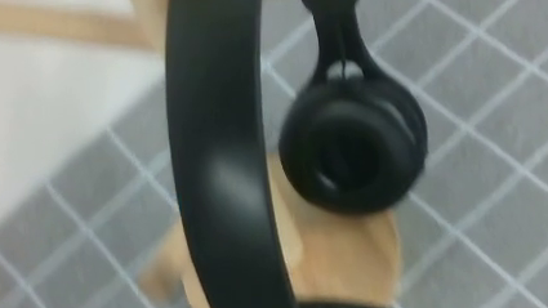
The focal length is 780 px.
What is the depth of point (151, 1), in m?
0.208
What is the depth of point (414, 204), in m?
0.382
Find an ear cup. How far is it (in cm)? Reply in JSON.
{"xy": [352, 138], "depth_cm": 33.7}
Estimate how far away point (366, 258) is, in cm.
36.6
